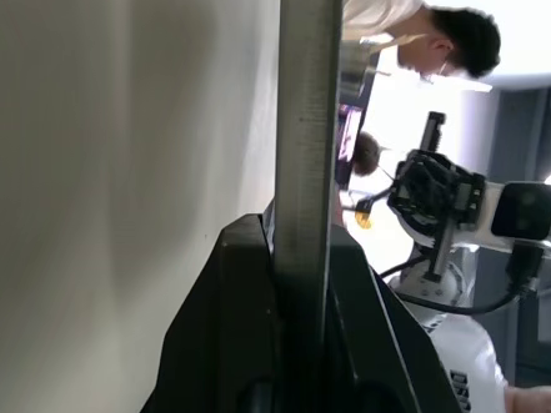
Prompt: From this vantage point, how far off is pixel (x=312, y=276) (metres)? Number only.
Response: 0.07

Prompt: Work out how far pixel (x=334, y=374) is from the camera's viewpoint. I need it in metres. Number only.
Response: 0.06

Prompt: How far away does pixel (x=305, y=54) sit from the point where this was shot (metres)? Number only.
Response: 0.06

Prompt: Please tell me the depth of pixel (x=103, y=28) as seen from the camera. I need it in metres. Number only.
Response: 0.09

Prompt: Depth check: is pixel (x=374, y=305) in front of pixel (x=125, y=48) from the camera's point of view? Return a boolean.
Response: true

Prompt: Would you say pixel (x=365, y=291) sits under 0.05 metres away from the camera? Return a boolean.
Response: false

